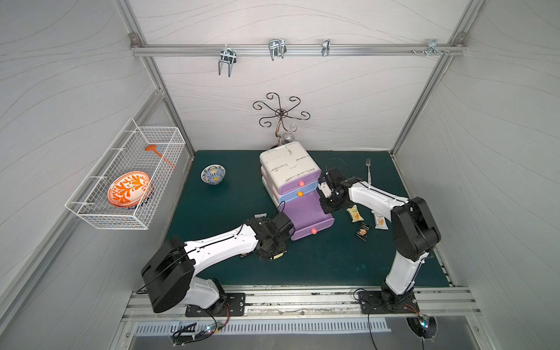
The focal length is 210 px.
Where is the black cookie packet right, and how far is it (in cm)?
(362, 233), 91.0 cm
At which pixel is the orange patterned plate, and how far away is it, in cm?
(131, 188), 65.2 cm
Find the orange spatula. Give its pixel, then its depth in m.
(151, 147), 0.794 m
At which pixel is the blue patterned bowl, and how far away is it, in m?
(212, 174), 1.103 m
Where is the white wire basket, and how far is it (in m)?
(134, 172), 0.643 m
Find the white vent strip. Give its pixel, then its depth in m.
(230, 326), 0.709 m
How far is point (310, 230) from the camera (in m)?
0.87
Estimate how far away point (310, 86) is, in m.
0.97
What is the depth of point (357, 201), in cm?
67.4
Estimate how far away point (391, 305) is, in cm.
67.0
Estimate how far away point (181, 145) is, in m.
0.80
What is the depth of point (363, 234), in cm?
90.1
